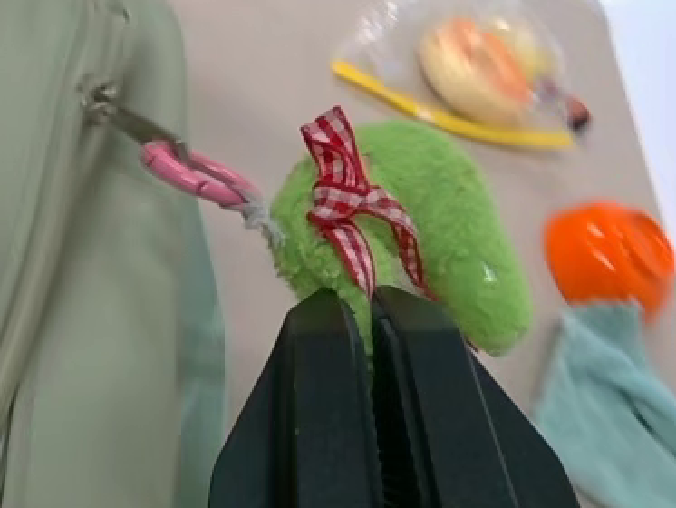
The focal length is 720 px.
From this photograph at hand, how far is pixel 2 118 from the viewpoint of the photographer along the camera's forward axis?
0.457 ft

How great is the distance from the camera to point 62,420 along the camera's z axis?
131mm

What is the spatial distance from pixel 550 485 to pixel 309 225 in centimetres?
5.6

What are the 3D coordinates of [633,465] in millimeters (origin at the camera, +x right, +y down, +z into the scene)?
(179, 128, 446)

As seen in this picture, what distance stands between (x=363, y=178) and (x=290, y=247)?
1.7 cm

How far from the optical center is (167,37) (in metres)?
0.181

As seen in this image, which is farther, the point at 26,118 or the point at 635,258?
the point at 635,258

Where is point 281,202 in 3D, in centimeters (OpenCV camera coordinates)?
(-0.9, -0.9, 11.8)

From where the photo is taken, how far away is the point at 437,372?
0.076 m

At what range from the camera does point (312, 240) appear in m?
0.110

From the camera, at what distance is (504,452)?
0.070m

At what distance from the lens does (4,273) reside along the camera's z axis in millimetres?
129

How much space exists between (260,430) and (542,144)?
0.517 meters

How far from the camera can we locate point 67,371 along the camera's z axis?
0.444 feet

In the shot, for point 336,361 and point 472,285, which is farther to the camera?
point 472,285

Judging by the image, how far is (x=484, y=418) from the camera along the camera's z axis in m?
0.071

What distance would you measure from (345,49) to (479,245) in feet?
1.292

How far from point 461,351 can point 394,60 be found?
44.2cm

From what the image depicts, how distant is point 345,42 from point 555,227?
0.205 metres

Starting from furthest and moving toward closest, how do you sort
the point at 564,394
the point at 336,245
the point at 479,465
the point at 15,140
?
the point at 564,394 > the point at 15,140 > the point at 336,245 > the point at 479,465

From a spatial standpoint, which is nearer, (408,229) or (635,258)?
(408,229)

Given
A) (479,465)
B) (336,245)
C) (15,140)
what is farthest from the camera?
(15,140)

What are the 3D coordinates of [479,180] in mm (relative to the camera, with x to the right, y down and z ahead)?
(24, -12, 122)
